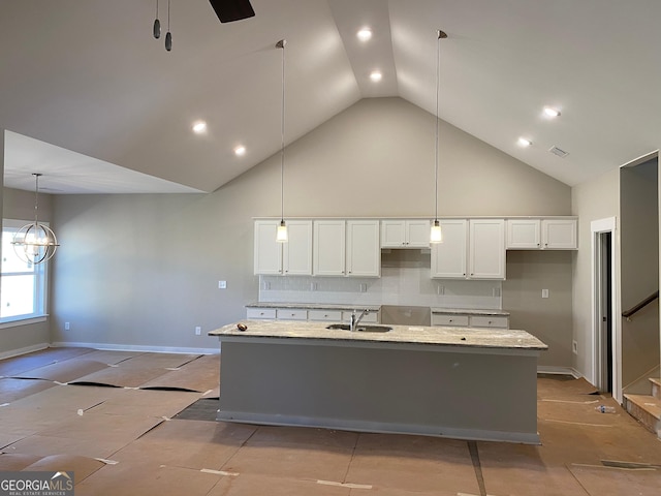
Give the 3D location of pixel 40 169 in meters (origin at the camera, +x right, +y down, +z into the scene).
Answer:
(-3.41, -0.92, 5.29)

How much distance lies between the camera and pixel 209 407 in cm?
462

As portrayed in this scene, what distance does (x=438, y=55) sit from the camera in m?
4.57

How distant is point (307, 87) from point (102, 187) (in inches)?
137

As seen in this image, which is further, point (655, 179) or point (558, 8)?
point (655, 179)

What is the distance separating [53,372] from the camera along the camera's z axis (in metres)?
5.91

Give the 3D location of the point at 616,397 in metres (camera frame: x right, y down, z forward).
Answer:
(3.10, 1.62, 4.88)

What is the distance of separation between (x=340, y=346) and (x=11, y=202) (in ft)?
19.1

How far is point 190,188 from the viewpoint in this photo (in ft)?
21.8

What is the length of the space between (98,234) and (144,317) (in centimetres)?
161

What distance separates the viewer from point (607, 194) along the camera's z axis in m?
5.03

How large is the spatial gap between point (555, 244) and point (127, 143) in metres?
5.35

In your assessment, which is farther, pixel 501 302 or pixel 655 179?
pixel 501 302

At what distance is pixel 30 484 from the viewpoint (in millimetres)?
2994

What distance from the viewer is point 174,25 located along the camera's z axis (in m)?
3.47

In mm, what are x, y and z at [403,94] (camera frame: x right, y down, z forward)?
(1046, -2202, 6449)

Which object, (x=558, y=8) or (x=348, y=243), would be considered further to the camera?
(x=348, y=243)

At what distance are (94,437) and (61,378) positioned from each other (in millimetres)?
2224

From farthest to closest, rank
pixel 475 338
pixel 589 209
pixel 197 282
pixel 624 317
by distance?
pixel 197 282, pixel 589 209, pixel 624 317, pixel 475 338

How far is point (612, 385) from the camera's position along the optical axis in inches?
198

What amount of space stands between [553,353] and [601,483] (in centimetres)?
331

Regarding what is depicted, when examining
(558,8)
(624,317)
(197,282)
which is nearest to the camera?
(558,8)

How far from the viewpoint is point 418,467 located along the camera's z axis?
335 cm
